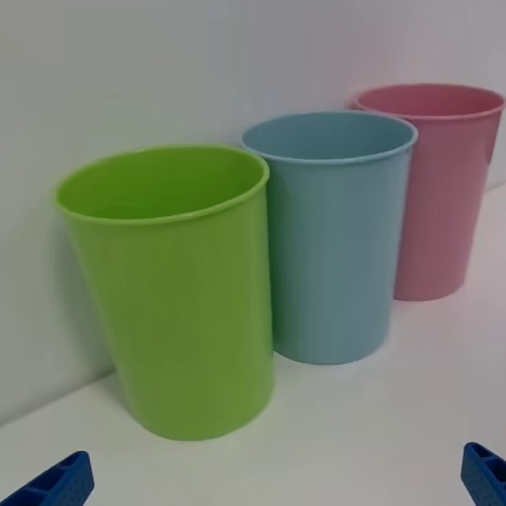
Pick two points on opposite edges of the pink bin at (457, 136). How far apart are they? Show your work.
Actual span: about 23.4 cm
Edge pixels: (425, 84), (466, 268)
Apparent span = sqrt((466 - 425)^2 + (268 - 84)^2) = 189 px
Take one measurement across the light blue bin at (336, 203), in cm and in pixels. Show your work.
Actual span: about 26.7 cm
Edge pixels: (327, 111), (353, 361)
Apparent span = sqrt((353 - 327)^2 + (361 - 111)^2) = 251 px
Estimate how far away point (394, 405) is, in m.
0.48
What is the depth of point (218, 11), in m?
0.43
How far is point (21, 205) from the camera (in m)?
0.41
